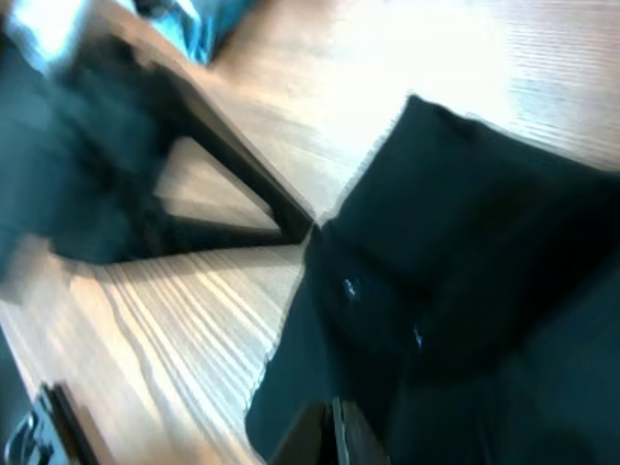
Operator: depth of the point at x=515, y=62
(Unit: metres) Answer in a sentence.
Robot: The point at x=515, y=62 appears at a camera distance of 0.253m.
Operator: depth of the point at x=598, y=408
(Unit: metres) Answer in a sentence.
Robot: The point at x=598, y=408 appears at a camera distance of 0.174m.
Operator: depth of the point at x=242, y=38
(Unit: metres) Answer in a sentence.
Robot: The point at x=242, y=38 appears at a camera distance of 0.437m.
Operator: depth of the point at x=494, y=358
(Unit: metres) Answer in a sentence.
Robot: The point at x=494, y=358 appears at a camera distance of 0.202m.
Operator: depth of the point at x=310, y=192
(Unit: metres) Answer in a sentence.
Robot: The point at x=310, y=192 appears at a camera distance of 0.336m.
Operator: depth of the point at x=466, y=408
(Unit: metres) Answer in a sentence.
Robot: The point at x=466, y=408 appears at a camera distance of 0.207m.
